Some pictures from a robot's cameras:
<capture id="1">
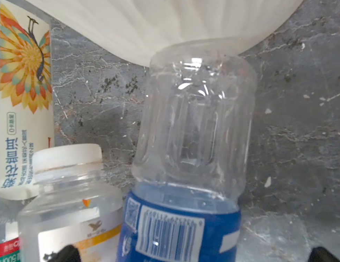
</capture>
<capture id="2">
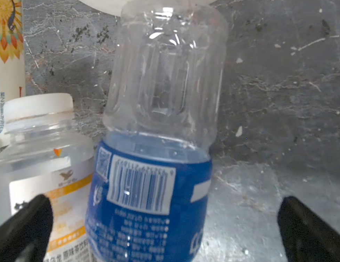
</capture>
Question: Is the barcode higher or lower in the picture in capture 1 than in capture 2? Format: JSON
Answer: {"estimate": "lower"}

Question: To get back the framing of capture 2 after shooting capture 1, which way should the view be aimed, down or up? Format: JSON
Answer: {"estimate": "down"}

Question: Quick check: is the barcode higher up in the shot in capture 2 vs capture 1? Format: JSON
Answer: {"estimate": "yes"}

